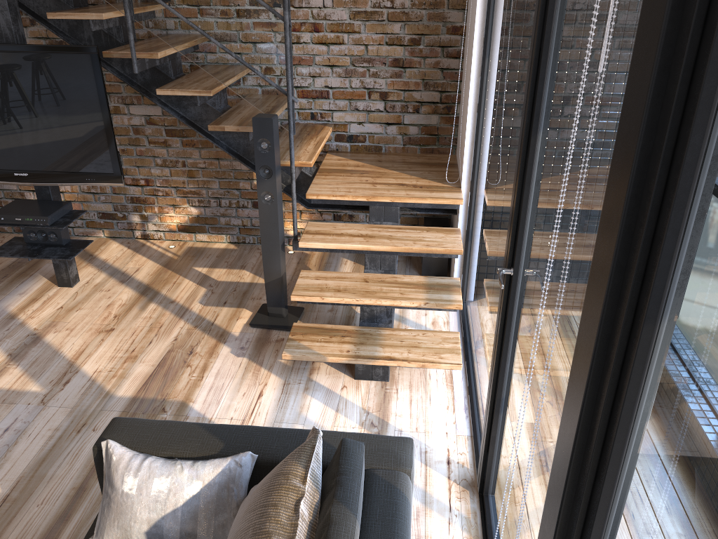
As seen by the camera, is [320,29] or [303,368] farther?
[320,29]

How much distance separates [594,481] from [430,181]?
281cm

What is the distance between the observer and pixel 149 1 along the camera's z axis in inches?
120

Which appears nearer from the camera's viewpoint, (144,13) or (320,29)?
(144,13)

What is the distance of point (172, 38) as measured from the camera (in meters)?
3.13

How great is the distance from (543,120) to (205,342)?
7.77ft

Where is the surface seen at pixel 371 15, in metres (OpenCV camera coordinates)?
(0.08, -1.65, 3.89)

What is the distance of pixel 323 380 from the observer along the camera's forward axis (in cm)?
318

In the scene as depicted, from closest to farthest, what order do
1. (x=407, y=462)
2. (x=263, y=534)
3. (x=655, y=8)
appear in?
1. (x=655, y=8)
2. (x=263, y=534)
3. (x=407, y=462)

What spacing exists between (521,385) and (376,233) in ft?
5.71

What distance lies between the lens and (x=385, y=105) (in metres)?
4.13

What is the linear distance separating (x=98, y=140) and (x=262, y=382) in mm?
1622

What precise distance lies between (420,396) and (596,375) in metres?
2.11

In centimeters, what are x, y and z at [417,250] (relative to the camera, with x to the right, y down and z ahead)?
(31, -15, 331)

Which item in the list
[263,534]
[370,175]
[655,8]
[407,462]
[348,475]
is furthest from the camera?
[370,175]

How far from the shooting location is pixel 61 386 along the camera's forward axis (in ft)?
10.3

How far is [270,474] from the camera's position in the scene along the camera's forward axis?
1676 millimetres

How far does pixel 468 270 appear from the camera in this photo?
3.66 meters

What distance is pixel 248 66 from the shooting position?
3.13 m

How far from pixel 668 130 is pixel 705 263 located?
0.58 ft

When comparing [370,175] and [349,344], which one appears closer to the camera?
[349,344]

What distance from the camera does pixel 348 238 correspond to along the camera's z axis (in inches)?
134

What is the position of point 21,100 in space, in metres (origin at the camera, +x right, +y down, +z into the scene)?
(-1.83, -0.97, 3.37)
